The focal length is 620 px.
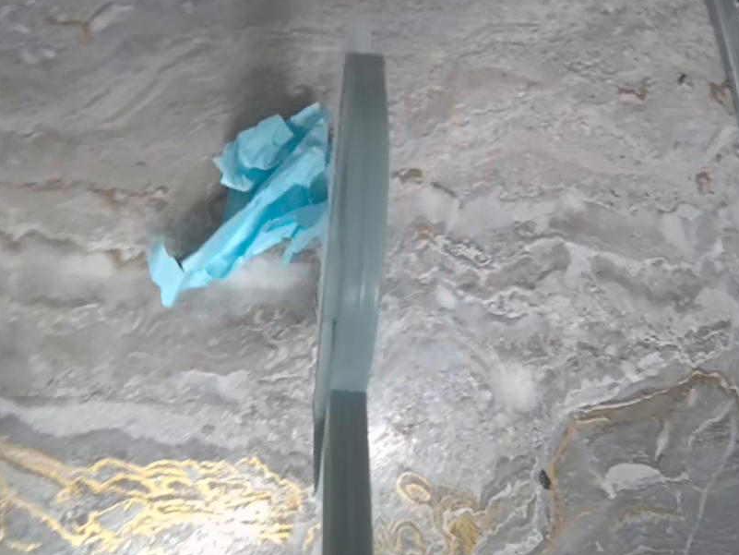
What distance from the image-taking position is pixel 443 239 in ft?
0.773

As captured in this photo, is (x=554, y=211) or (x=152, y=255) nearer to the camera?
(x=152, y=255)

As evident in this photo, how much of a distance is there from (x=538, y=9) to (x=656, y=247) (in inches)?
4.00

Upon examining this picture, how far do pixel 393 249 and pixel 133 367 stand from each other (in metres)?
0.100

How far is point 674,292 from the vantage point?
26.5 cm

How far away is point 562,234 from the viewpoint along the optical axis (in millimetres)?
248

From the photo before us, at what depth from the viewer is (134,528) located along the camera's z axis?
21.8 cm

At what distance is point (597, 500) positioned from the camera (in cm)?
26.8

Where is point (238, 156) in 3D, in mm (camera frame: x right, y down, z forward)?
(-45, -38, 211)

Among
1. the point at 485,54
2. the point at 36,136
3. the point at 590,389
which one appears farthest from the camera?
the point at 590,389

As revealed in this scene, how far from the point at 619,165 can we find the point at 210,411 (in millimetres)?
181

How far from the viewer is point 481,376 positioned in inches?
9.71

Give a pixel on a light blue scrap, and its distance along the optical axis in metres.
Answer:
[264,200], 0.207 metres

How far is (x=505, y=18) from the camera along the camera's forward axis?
232mm

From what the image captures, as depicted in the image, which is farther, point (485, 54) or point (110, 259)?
point (485, 54)

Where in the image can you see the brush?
(353, 248)

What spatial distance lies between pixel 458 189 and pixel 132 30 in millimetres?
123

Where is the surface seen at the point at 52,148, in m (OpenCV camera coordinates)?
(-0.102, -0.038, 0.197)

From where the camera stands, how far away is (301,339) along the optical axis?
226 mm
